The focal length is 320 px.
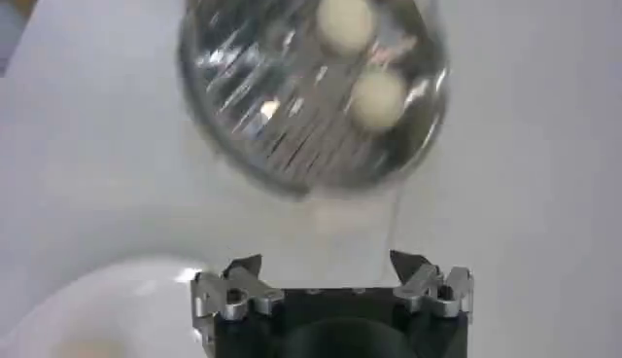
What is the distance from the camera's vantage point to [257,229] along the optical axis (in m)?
0.48

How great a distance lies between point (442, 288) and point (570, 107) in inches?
34.40

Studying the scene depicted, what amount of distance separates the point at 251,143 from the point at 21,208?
0.28 metres

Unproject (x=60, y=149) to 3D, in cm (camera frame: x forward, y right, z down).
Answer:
(38.4, -31.0, -4.2)

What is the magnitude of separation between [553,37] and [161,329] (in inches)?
38.95

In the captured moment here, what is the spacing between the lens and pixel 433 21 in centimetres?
37.4

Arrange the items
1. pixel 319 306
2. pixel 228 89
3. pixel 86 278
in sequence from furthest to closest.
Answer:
1. pixel 86 278
2. pixel 228 89
3. pixel 319 306

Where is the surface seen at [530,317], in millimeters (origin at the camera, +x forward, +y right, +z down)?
(718, 497, 307)

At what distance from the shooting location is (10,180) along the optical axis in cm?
36.1

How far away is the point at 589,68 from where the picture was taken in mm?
769

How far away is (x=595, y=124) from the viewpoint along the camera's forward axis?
2.530ft

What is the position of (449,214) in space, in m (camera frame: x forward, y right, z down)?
(0.653, 0.281, 0.064)

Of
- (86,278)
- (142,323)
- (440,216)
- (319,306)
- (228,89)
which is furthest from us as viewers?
(440,216)

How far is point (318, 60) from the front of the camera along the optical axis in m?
0.38

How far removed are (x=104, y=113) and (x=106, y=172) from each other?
0.08 metres

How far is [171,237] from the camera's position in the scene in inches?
16.87

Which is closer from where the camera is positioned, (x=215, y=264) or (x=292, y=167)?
(x=292, y=167)

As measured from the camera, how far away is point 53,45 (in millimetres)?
393

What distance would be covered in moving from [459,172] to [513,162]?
0.15 m

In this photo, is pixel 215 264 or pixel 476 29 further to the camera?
pixel 476 29

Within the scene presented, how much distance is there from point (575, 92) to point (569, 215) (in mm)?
300

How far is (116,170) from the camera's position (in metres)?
0.41
